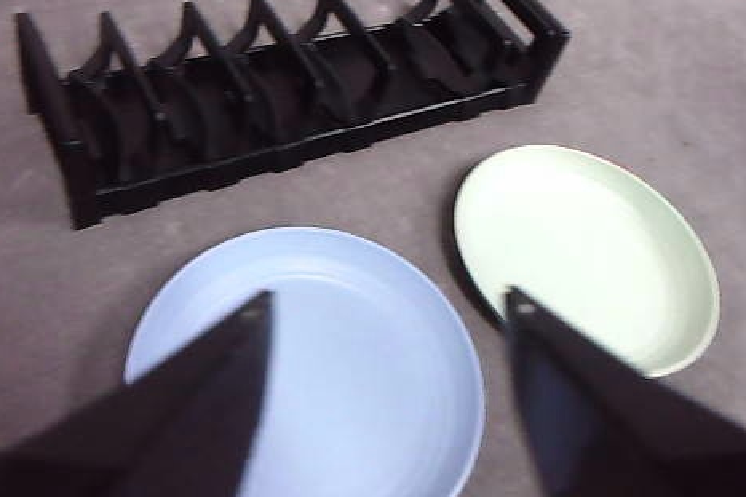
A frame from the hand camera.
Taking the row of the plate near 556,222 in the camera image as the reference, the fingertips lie below it.
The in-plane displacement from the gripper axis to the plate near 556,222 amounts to 0.130 m right and 0.165 m down.
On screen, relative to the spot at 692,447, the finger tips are higher.
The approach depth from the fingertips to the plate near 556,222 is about 0.396 m.
